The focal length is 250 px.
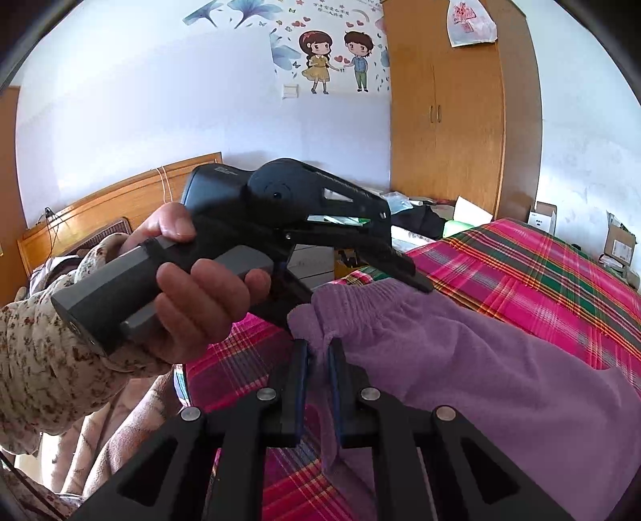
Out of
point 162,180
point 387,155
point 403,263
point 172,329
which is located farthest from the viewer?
point 387,155

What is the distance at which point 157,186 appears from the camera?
2.980ft

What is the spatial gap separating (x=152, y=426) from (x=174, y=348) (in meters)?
0.383

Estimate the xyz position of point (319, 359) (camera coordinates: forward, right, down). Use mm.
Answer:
(120, 0, 39)

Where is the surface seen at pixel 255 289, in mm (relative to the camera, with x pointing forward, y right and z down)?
(125, -33, 5)

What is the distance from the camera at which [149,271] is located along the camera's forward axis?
0.095 m

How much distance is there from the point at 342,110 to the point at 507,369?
4.971 ft

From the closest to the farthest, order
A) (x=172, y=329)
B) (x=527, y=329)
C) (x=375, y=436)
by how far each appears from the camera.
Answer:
(x=375, y=436) → (x=172, y=329) → (x=527, y=329)

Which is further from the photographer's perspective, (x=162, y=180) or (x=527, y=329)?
(x=162, y=180)

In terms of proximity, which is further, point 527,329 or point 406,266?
point 527,329

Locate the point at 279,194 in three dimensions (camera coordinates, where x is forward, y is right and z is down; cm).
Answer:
(13.8, -2.3, -5.1)

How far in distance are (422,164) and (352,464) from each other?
145.1cm

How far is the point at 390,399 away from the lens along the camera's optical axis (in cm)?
7.2

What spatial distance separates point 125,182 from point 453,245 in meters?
1.295

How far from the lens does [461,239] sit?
360 mm

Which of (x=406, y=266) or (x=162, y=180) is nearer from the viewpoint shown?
(x=406, y=266)

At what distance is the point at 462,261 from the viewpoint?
0.306 m

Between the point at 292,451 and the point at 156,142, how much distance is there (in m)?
1.387

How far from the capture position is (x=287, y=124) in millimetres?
1141

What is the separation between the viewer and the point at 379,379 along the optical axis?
12.7 cm

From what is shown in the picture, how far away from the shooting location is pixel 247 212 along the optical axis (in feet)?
0.453

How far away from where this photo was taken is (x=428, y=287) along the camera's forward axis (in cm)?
16.5

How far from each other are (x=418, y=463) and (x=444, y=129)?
53.73 inches
